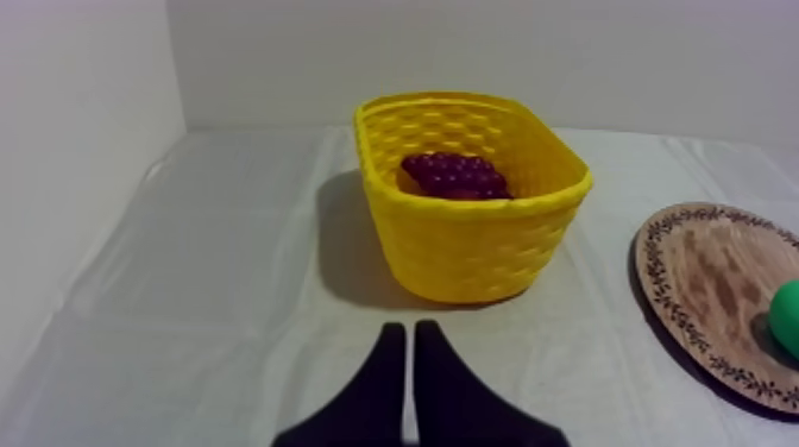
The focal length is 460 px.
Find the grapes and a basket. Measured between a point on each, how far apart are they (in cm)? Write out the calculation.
Grapes: at (454, 176), depth ≈ 49.1 cm
Basket: at (476, 244), depth ≈ 34.9 cm
Offset across the image ≈ 6.8 cm
Depth offset = 49.1 - 34.9 = 14.2 cm
Straight-line distance = √(offset across the image² + depth offset²) = √(6.8² + 14.2²) = 15.7 cm
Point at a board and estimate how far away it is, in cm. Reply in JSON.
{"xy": [713, 297], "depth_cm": 38.4}
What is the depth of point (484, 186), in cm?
48.3
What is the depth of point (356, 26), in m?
0.638
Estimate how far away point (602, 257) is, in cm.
44.5
